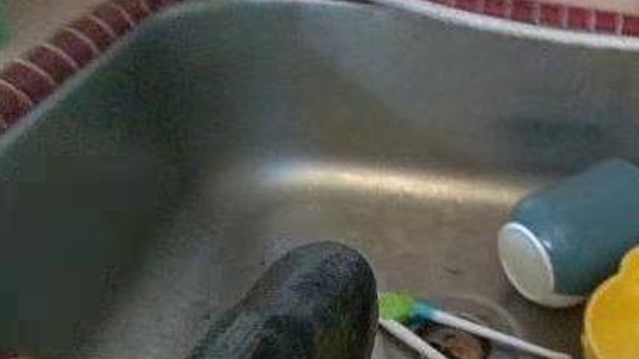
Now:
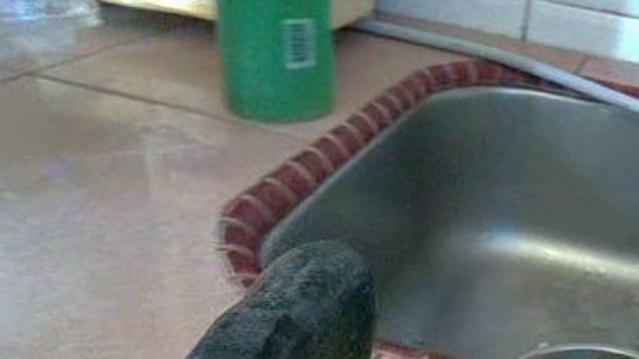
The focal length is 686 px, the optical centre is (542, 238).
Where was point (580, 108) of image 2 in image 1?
[351, 12]
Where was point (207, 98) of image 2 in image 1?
out of view
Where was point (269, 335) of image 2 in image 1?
on the gripper
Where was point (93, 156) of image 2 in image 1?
out of view
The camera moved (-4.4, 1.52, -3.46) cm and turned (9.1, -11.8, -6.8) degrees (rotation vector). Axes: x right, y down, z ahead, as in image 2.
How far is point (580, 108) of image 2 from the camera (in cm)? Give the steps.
Match in image 1: (351, 12)
Lens distortion: small
Corrected for the turn = (351, 12) rotated by (-9.1, 11.8, 6.8) degrees = (521, 121)
Disparity in x = 521 − 580 = -59 px
Pixels from centre = 521 − 542 = -21 px
Depth = (focal length × move right − pixels from centre × move ahead) ÷ disparity = (686 × (-4.4) − (-21) × (-3.46)) ÷ (-59) = (-3018.4 − 72.66) ÷ (-59) = -3091.06 ÷ (-59) = 52.4 cm
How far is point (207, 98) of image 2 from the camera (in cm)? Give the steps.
Match in image 1: out of view, so can't triangulate
Depth by eye ≈ 39.4 cm
